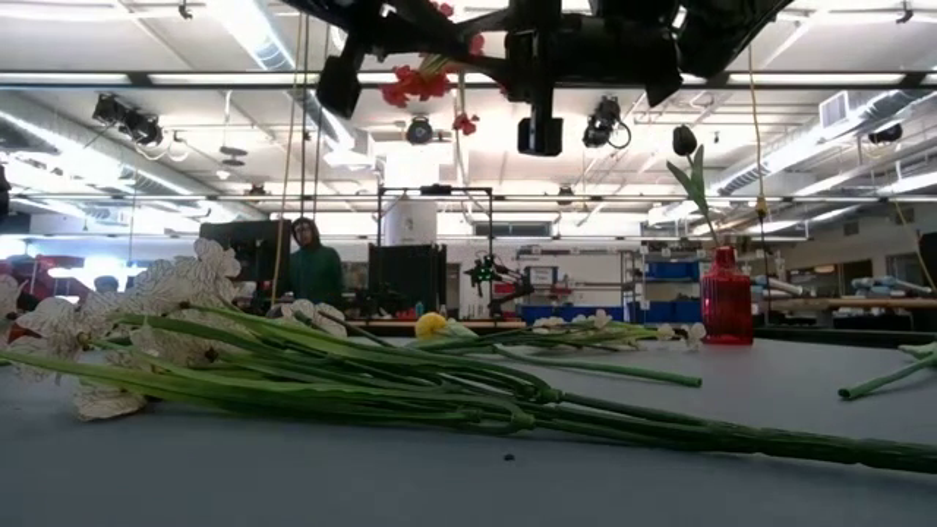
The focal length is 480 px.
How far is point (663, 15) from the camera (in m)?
0.440
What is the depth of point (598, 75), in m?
0.421
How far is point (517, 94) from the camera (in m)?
0.421
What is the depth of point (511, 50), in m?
0.474
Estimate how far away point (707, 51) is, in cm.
41.8
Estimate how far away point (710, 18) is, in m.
0.401
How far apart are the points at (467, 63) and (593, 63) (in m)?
0.110
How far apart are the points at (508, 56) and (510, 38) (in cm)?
1.6
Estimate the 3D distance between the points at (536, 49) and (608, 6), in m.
0.099
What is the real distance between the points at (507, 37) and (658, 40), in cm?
14.1
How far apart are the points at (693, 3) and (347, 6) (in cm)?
28.7
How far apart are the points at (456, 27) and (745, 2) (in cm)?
24.3
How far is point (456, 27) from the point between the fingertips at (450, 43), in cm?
1.3
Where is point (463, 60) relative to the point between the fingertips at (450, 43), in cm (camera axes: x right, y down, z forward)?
1.1, 1.4, -0.1
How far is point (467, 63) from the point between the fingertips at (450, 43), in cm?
2.2
